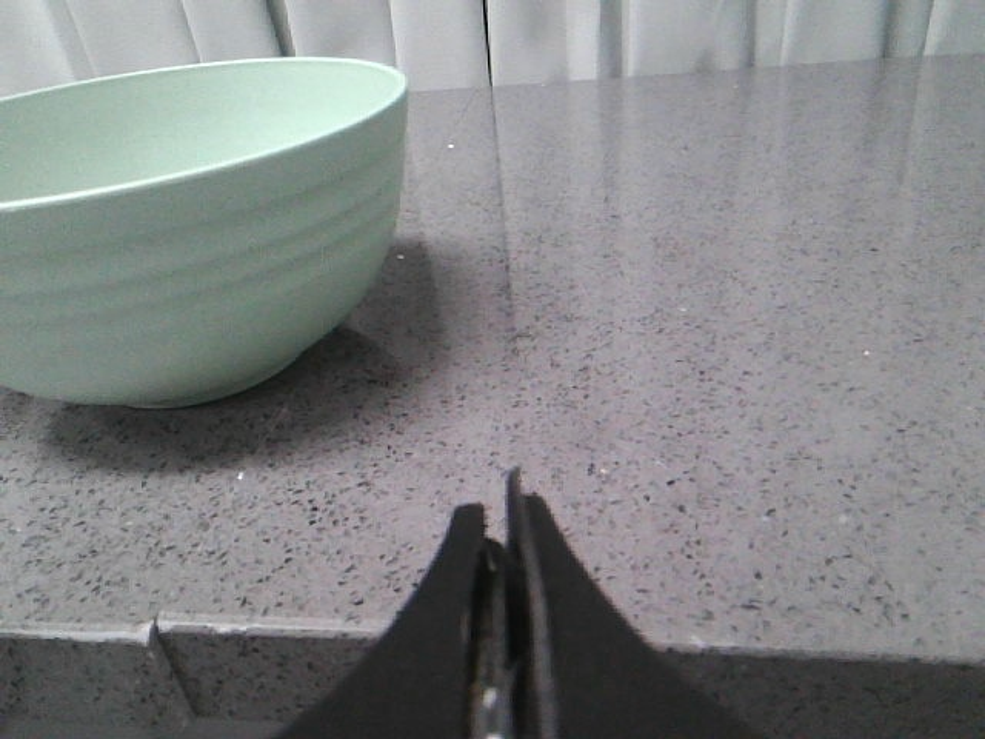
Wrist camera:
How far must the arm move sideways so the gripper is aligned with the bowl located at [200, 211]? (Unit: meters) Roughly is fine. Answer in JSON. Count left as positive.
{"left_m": 0.08}

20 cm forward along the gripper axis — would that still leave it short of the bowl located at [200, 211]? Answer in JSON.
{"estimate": false}

